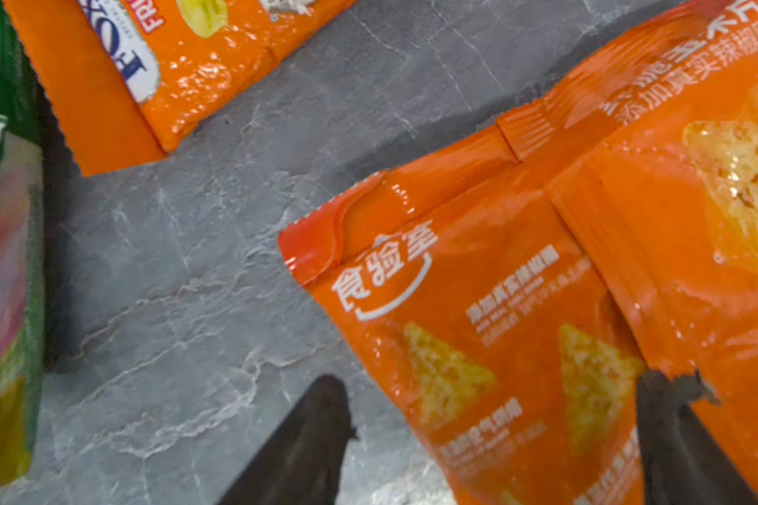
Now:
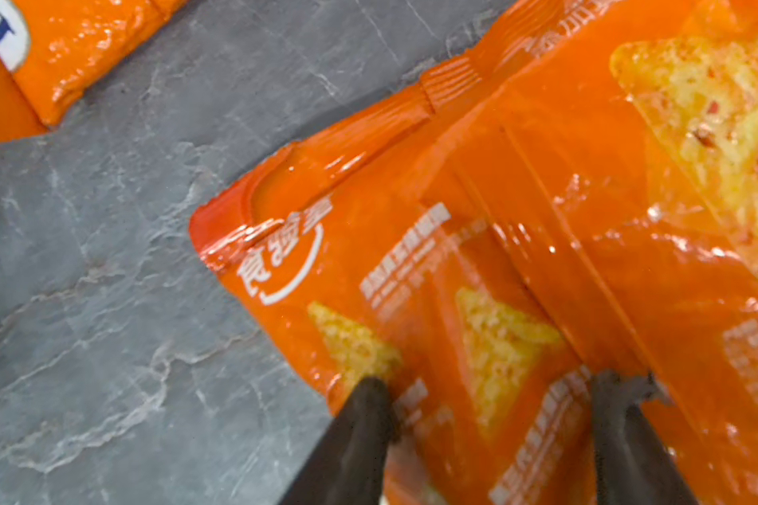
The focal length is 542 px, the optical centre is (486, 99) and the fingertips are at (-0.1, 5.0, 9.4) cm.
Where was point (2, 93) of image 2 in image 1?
[130, 121]
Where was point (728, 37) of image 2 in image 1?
out of view
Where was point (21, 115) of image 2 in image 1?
[146, 142]
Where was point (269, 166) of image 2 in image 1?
[357, 194]
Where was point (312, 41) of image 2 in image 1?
[397, 90]
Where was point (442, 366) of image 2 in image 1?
[536, 390]
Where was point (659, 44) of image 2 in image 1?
[721, 124]
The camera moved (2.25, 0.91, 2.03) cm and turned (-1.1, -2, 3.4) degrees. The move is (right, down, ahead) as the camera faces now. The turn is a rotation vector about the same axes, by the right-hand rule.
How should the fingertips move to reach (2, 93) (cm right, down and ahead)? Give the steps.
In image 1: (130, 121)
Lens distortion: small
Corrected for the turn = (130, 121) rotated by (1.1, 2, -3.4) degrees = (158, 130)
Disparity in x = 158 - 2 = 156 px
Pixels from centre = 158 - 486 = -328 px
Depth = (focal length * move right - pixels from centre * move ahead) / disparity = (542 * 2.25 - (-328) * 2.03) / 156 = (1219.5 - (-665.84)) / 156 = 1885.34 / 156 = 12.1 cm
Right of the camera = (x - centre x) * depth / focal length = (2 - 486) * 12.1 / 542 = -10.8 cm
Down from the camera = (y - centre y) * depth / focal length = (93 - 99) * 12.1 / 542 = -0.1 cm
Offset = (right, down, depth) - fingertips = (-10.8, -0.1, 12.1) - (-0.1, 5.0, 9.4) = (-10.7, -5.1, 2.7) cm
Between the fingers? no
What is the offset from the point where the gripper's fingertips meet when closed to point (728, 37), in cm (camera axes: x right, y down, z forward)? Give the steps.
In image 1: out of view, so can't triangulate
Depth by eye: about 9.2 cm
Right of the camera = (x - centre x) * depth / focal length = (728 - 486) * 9.2 / 542 = 4.1 cm
Down from the camera = (y - centre y) * depth / focal length = (37 - 99) * 9.2 / 542 = -1.1 cm
Offset = (right, down, depth) - fingertips = (4.1, -1.1, 9.2) - (-0.1, 5.0, 9.4) = (4.2, -6.1, -0.2) cm
Between the fingers? no
